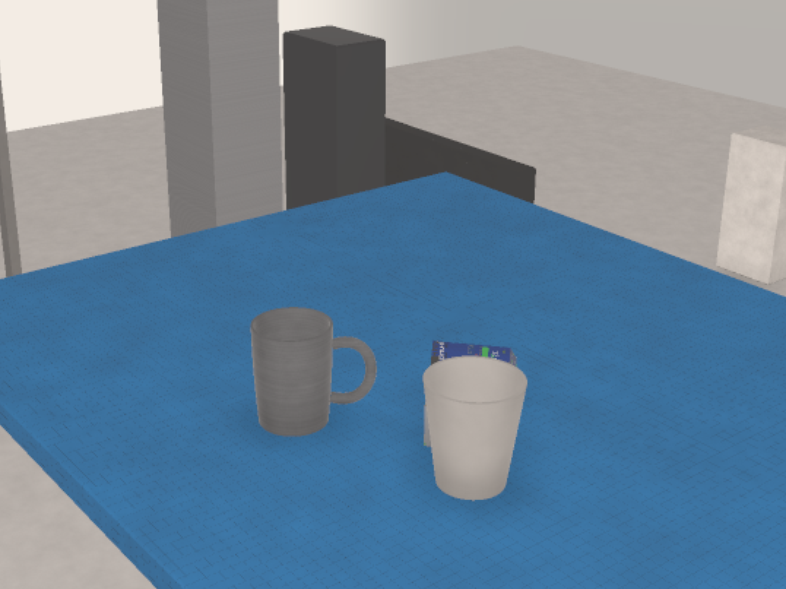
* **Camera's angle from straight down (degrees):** 67
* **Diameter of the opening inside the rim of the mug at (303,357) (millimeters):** 67
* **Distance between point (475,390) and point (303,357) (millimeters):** 150
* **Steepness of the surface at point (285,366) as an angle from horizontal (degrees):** 88
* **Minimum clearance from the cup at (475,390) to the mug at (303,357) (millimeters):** 86
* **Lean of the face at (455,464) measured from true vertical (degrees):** 8
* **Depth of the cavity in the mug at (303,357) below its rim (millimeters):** 90
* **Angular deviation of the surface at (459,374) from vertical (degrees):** 8
